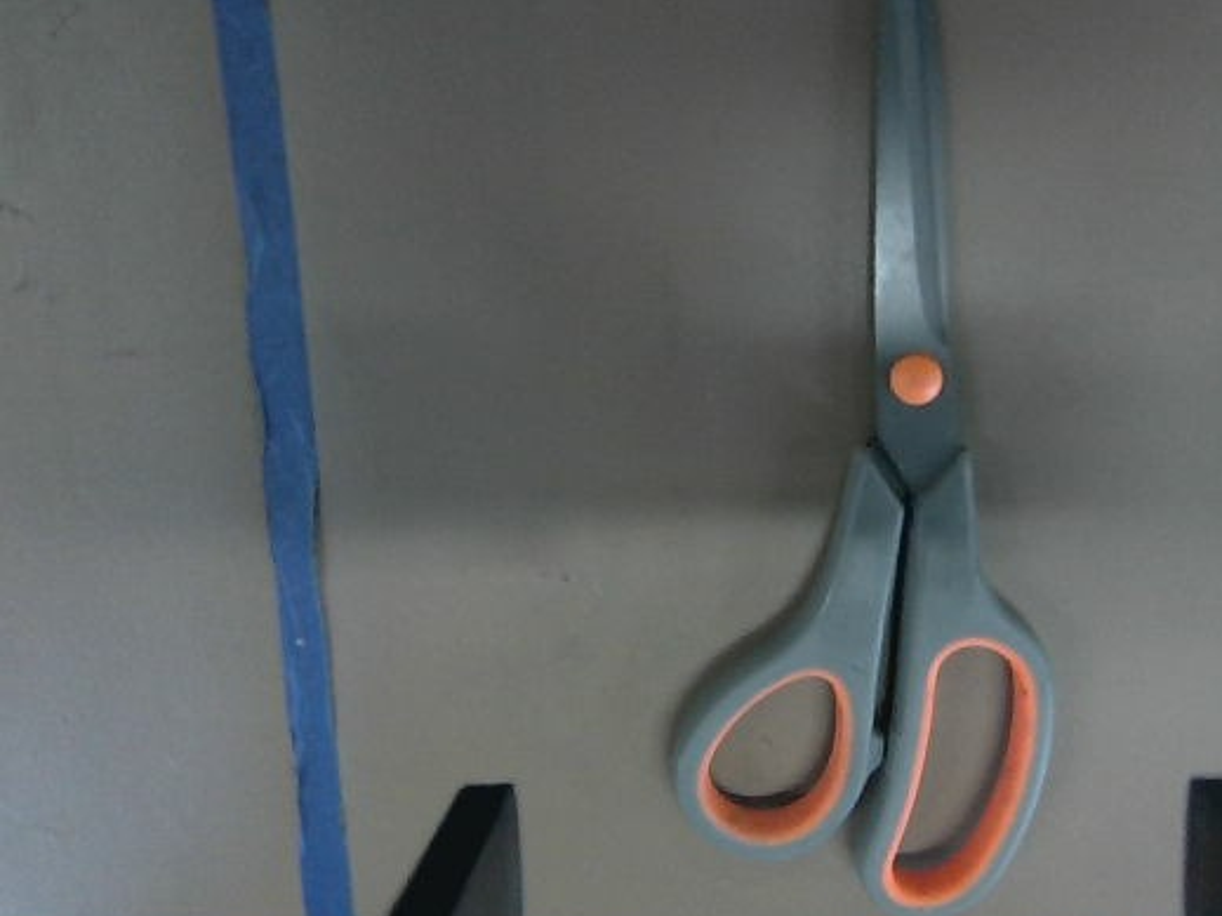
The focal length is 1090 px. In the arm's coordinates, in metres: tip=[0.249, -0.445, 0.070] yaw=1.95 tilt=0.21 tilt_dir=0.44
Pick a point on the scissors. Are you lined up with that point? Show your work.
Scissors: at (902, 601)
Spot straight below the gripper: (815, 601)
Error right in the picture: about 0.018 m
Error up in the picture: about -0.002 m
Picture right, in the arm's axes = (cos(yaw), sin(yaw)) = (cos(1.95), sin(1.95)) = (-0.370, 0.929)
Picture up, in the arm's axes = (-sin(yaw), cos(yaw)) = (-0.929, -0.370)
Move = error right * picture right + error up * picture up = 0.018 * (-0.370, 0.929) + (-0.002) * (-0.929, -0.370) = (-0.005, 0.017) m
New position = tip + move = (0.249, -0.445) + (-0.005, 0.017) = (0.244, -0.428) m
Length of the move = sqrt((-0.005)^2 + 0.017^2) = 0.018 m
Lined up (within 0.02 m)? 0.018 < 0.02, so yes
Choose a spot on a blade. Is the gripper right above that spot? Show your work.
Blade: at (924, 436)
Spot straight below the gripper: (815, 601)
Error right in the picture: about 0.021 m
Error up in the picture: about 0.034 m
Picture right, in the arm's axes = (cos(yaw), sin(yaw)) = (cos(1.95), sin(1.95)) = (-0.370, 0.929)
Picture up, in the arm's axes = (-sin(yaw), cos(yaw)) = (-0.929, -0.370)
Move = error right * picture right + error up * picture up = 0.021 * (-0.370, 0.929) + 0.034 * (-0.929, -0.370) = (-0.039, 0.007) m
New position = tip + move = (0.249, -0.445) + (-0.039, 0.007) = (0.210, -0.438) m
Length of the move = sqrt((-0.039)^2 + 0.007^2) = 0.040 m
Lined up (within 0.02 m)? 0.040 >= 0.02, so no
